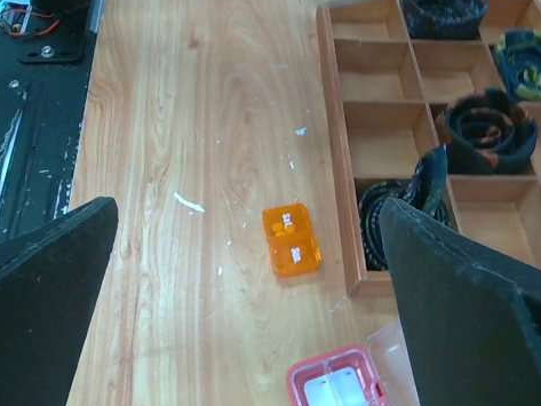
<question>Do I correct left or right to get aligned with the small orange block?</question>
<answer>right</answer>
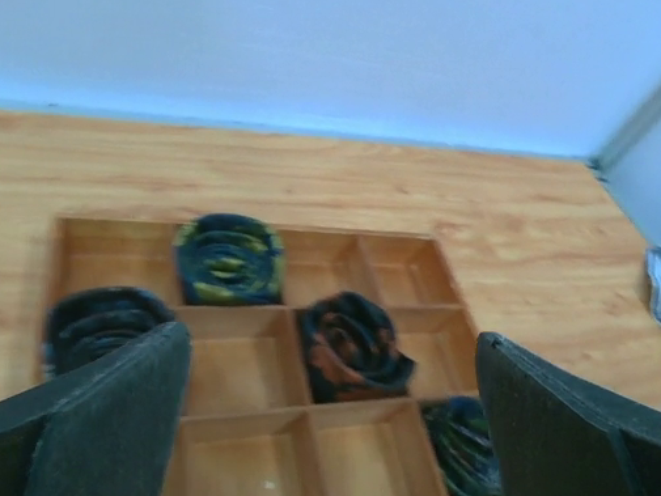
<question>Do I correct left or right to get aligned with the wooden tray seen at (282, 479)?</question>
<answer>left</answer>
